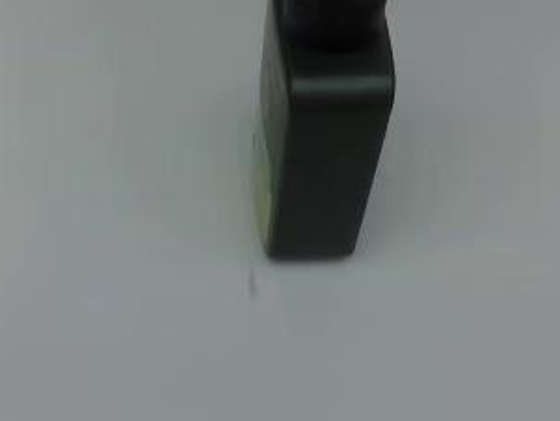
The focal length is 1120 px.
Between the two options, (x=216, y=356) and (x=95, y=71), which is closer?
(x=216, y=356)

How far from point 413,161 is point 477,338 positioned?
79 millimetres

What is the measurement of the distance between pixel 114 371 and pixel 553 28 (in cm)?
24.6

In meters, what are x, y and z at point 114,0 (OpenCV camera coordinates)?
(-0.072, -0.091, 0.485)

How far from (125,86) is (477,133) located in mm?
144

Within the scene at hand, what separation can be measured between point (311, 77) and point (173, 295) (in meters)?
0.12

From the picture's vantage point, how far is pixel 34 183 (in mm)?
430

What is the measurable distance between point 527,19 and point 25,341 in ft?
0.85

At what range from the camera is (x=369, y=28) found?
318 millimetres

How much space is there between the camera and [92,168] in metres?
0.44

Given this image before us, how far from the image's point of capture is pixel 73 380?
1.269 ft

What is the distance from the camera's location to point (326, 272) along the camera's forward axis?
1.376ft

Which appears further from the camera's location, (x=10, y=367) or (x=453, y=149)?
(x=453, y=149)

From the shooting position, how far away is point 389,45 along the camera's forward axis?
331 mm

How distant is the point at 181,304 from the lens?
0.41 metres

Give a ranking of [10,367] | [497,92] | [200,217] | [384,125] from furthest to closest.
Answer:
[497,92] → [200,217] → [10,367] → [384,125]

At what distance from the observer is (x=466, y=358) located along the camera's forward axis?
15.94 inches

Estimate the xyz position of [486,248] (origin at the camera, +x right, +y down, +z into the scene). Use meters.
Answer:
(0.077, 0.014, 0.431)

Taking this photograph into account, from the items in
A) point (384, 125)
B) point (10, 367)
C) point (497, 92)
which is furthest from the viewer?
point (497, 92)

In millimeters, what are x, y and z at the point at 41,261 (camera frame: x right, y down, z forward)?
(-87, 19, 411)

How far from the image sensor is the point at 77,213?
42.4cm

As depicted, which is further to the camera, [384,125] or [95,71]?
[95,71]

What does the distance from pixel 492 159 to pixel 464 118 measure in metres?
0.02
